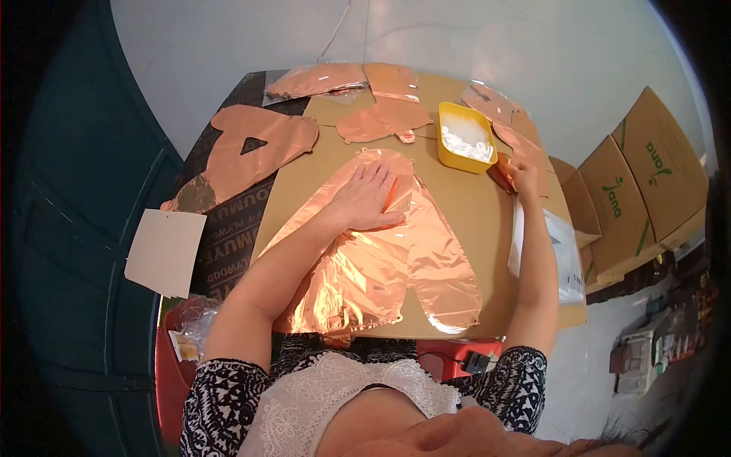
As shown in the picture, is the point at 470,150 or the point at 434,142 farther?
the point at 434,142

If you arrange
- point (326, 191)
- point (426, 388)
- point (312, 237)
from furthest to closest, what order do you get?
point (326, 191) > point (312, 237) > point (426, 388)

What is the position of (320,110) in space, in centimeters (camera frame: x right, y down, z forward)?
(-12.7, -30.5, 54.6)

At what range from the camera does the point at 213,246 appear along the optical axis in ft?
1.268

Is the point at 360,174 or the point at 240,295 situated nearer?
the point at 240,295

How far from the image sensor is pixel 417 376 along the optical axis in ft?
0.909

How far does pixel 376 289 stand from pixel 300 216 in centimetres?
19.0

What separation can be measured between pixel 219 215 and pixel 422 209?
1.364ft

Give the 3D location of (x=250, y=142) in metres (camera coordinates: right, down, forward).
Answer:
(-0.297, -0.213, 0.502)

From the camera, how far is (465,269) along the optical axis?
39.4cm

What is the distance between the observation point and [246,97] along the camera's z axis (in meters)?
0.582

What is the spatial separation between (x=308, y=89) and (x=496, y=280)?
678mm

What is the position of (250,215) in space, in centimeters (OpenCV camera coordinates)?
(-23.6, -2.3, 42.1)

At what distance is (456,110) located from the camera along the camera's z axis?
0.507 metres

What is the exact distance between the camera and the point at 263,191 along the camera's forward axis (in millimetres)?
444

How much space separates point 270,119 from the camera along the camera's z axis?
1.775 feet

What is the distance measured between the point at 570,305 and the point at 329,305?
53.1 cm

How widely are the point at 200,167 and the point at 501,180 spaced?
0.737 metres

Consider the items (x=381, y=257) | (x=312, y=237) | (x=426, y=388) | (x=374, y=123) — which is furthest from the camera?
(x=374, y=123)

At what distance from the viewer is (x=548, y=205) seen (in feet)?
1.586

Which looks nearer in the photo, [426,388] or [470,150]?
[426,388]

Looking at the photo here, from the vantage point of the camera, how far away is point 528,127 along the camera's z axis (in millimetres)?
596

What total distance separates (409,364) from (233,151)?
58.9cm
